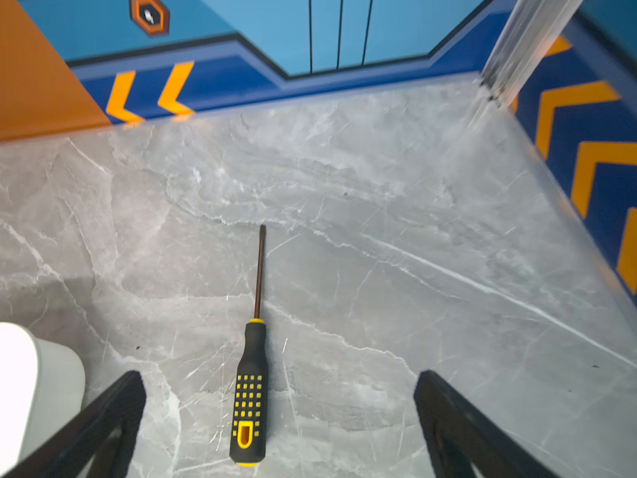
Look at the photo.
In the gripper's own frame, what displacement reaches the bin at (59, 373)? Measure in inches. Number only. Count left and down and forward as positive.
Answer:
6.9, 3.9, 3.2
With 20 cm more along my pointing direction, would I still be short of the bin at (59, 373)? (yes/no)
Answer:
No
